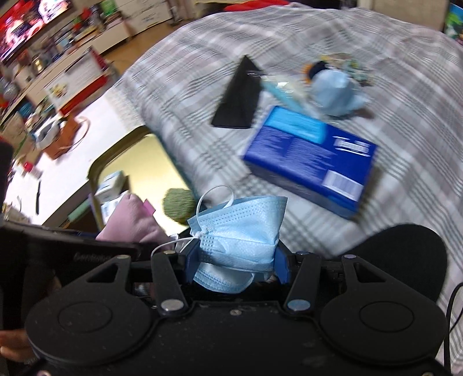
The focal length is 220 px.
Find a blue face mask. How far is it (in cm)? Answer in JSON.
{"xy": [238, 231], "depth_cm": 13.1}
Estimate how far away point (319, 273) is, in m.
0.075
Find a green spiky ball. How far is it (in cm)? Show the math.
Position in the image: (179, 202)
Opposite edges: (172, 219), (187, 189)
Size in pixels = sqrt((187 - 172)**2 + (219 - 189)**2) = 34 px
Physical size ~ 5.6 cm
Distance = focal length * physical size / size in pixels = 220 * 5.6 / 34 = 36.2 cm
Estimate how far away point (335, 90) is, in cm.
27.5
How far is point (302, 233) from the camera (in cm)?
26.7
